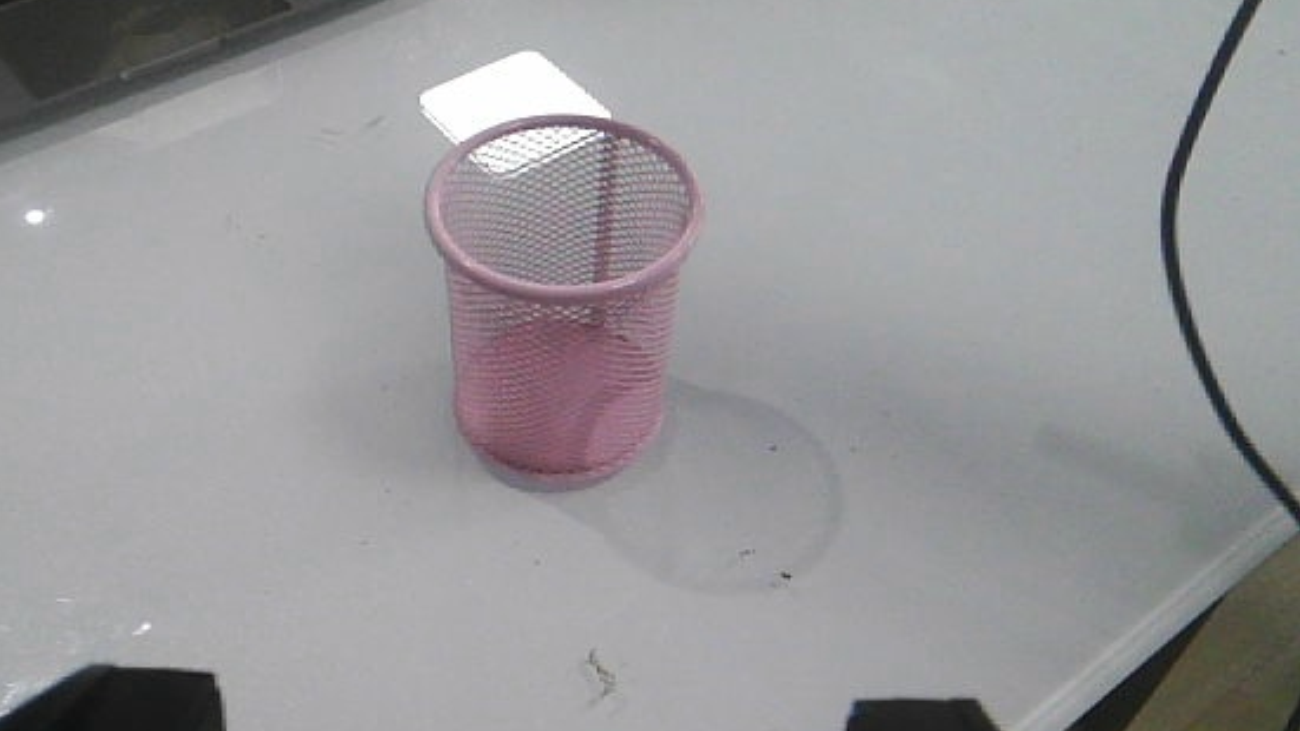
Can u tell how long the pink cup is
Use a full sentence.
The estimated length of the pink cup is 13.0 cm.
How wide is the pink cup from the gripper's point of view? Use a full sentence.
A grasp on the pink cup requires a jaw opening of about 7.2 cm.
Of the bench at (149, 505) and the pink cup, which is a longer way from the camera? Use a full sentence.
In this photo, of the bench and the pink cup, the more distant one is the bench.
